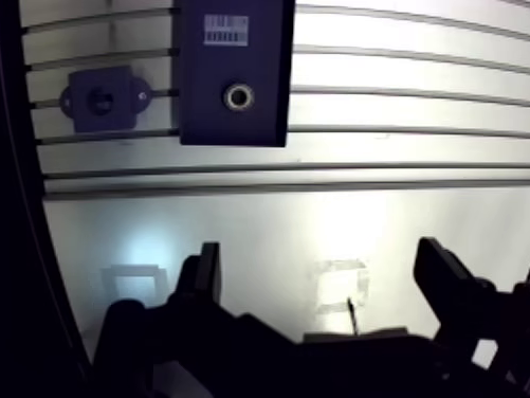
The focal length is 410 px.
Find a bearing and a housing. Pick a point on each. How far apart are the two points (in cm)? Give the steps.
Bearing: at (239, 98), depth ≈ 47.2 cm
Housing: at (103, 98), depth ≈ 44.9 cm
Offset across the image ≈ 16.2 cm
Depth offset = 47.2 - 44.9 = 2.3 cm
Straight-line distance = sqrt(offset across the image^2 + depth offset^2) = sqrt(16.2^2 + 2.3^2) = 16.4 cm
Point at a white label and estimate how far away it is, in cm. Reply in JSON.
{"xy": [225, 28], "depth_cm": 43.7}
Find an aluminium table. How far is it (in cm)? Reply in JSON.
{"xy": [406, 212], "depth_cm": 54.2}
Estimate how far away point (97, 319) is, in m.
0.59
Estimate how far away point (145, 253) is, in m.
0.55
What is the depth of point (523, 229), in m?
0.57
